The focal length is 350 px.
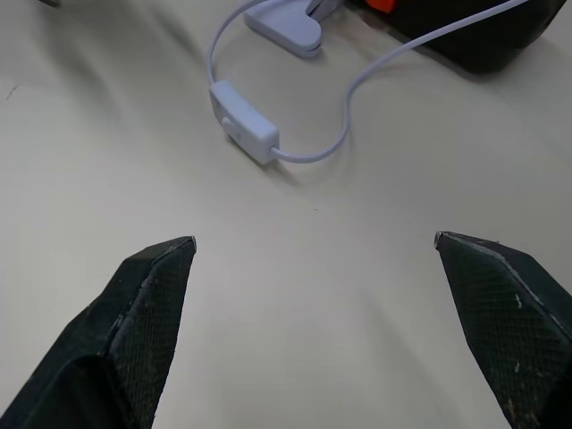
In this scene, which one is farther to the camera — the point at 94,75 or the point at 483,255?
the point at 94,75

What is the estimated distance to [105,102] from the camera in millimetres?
225

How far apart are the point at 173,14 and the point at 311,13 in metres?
0.110

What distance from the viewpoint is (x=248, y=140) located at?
0.212 m

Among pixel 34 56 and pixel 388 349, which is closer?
pixel 388 349

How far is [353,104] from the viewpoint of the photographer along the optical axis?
265mm

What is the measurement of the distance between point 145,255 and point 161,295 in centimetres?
1.2

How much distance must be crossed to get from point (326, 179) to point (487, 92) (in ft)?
0.601

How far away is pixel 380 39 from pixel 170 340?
31.4cm

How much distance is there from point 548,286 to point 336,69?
9.93 inches

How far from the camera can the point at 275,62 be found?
0.900 feet

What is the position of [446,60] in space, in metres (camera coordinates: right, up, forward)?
(0.147, 0.137, 0.311)

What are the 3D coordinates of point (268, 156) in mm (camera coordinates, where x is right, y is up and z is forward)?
(-8, 35, 216)

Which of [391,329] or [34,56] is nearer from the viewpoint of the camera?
[391,329]

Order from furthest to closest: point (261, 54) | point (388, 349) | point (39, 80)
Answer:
point (261, 54) > point (39, 80) > point (388, 349)

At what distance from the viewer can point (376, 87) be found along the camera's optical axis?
0.279 m

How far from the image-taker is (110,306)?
6.4 centimetres

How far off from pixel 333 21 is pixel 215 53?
117mm

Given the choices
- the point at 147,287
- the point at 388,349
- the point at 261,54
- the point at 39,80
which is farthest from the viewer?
the point at 261,54

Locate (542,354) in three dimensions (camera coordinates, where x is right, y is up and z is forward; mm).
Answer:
(45, -24, 61)

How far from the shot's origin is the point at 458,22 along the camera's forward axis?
10.11 inches

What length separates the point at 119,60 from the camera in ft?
0.800

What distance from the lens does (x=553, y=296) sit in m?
0.064
